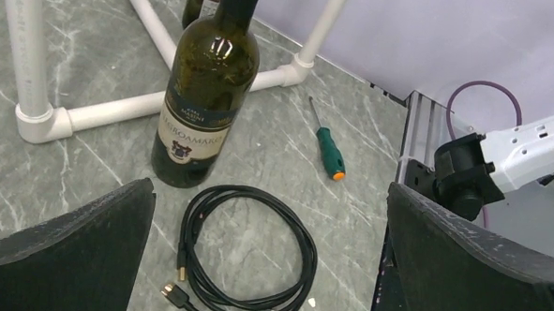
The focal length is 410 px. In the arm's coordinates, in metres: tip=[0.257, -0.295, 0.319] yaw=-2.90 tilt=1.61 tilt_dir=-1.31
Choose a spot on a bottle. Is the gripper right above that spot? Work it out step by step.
Bottle: at (216, 60)
Spot straight below the gripper: below the picture
Gap right in the picture ~ -0.021 m
Gap up in the picture ~ 0.185 m
Picture right, in the arm's axes = (cos(yaw), sin(yaw)) = (cos(-2.90), sin(-2.90)) = (-0.971, -0.239)
Picture up, in the arm's axes = (-sin(yaw), cos(yaw)) = (0.239, -0.971)
Move = gap right * picture right + gap up * picture up = -0.021 * (-0.971, -0.239) + 0.185 * (0.239, -0.971) = (0.065, -0.175) m
Target = tip + move = (0.257, -0.295) + (0.065, -0.175) = (0.322, -0.470) m
Length of the move = sqrt(0.065**2 + (-0.175)**2) = 0.187 m
Lined up (within 0.02 m)? 0.187 >= 0.02, so no
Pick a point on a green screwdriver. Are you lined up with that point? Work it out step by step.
Green screwdriver: at (329, 152)
Spot straight below the gripper: below the picture
Gap right in the picture ~ 0.174 m
Gap up in the picture ~ 0.287 m
Picture right, in the arm's axes = (cos(yaw), sin(yaw)) = (cos(-2.90), sin(-2.90)) = (-0.971, -0.239)
Picture up, in the arm's axes = (-sin(yaw), cos(yaw)) = (0.239, -0.971)
Move = gap right * picture right + gap up * picture up = 0.174 * (-0.971, -0.239) + 0.287 * (0.239, -0.971) = (-0.100, -0.320) m
Target = tip + move = (0.257, -0.295) + (-0.100, -0.320) = (0.157, -0.615) m
Length of the move = sqrt((-0.100)**2 + (-0.320)**2) = 0.335 m
Lined up (within 0.02 m)? 0.335 >= 0.02, so no
